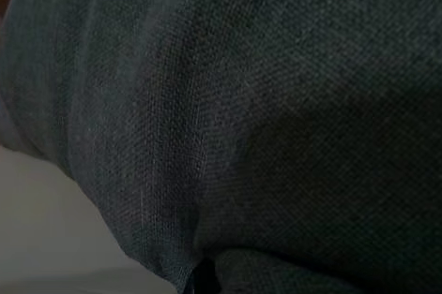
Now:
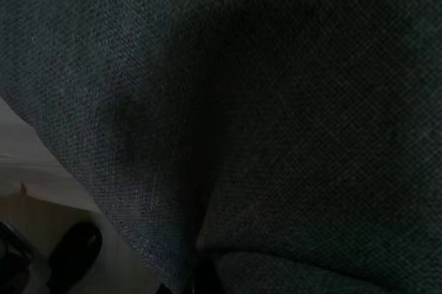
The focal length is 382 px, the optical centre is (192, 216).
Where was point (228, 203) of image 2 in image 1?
moved
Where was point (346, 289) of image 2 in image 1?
on the gripper
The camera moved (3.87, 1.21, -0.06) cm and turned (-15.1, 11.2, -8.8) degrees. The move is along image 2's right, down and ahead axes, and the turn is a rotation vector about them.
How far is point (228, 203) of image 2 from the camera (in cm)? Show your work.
Same point in image 1: it moved, so can't triangulate
Depth by eye ≈ 7.2 cm
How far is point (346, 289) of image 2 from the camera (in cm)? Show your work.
Same point in image 1: it moves with the camera, so can't triangulate
Depth by eye ≈ 5.9 cm
